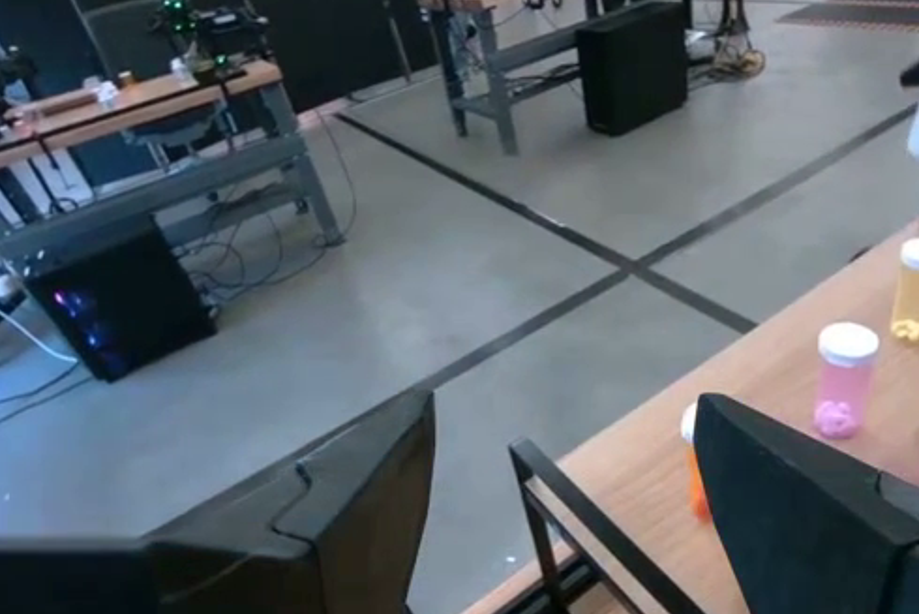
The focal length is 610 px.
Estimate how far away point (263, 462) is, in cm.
184.1
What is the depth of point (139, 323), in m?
2.397
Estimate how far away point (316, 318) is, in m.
2.472
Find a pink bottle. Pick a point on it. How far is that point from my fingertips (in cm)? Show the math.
Where the fingertips would meet: at (577, 423), depth ≈ 11.0 cm
Pink bottle: at (848, 342), depth ≈ 29.8 cm
Ahead = object depth - fingertip depth = 29.8 - 11.0 = 18.8 cm
Right of the fingertips ≈ 15.1 cm
Down from the fingertips ≈ -0.6 cm
Distance = sqrt(ahead^2 + right^2 + down^2) = sqrt(18.8^2 + 15.1^2 + (-0.6)^2) = 24.1 cm
